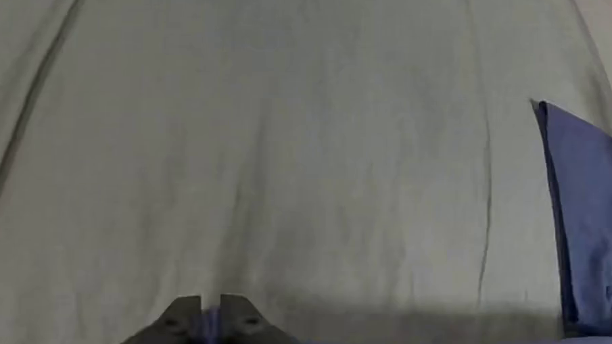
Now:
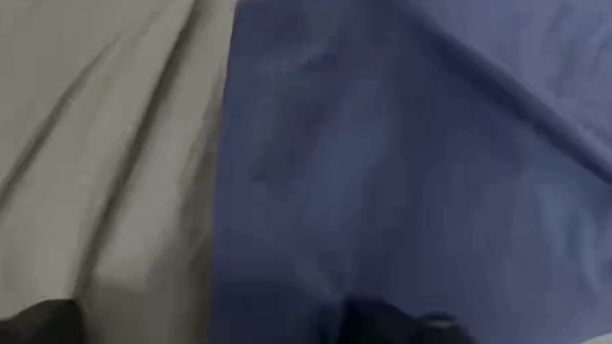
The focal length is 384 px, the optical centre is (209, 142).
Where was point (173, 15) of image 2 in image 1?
out of view
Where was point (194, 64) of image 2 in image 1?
out of view
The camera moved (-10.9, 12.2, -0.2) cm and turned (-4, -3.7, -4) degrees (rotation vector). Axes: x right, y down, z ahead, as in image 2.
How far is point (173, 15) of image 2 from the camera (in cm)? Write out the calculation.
Match in image 1: out of view, so can't triangulate
Depth by eye: about 13.7 cm
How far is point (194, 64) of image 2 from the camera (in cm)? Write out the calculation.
Match in image 1: out of view, so can't triangulate
Depth by eye: about 13.0 cm
